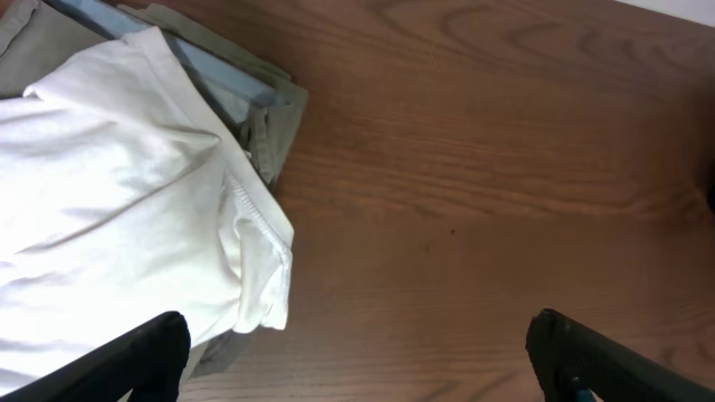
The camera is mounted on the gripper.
How far apart are the jaw tips and the white garment near x=148, y=230?
[1] 37.7 centimetres
[2] 18.5 centimetres
[3] 76.9 centimetres
[4] 9.1 centimetres
Answer: [2]
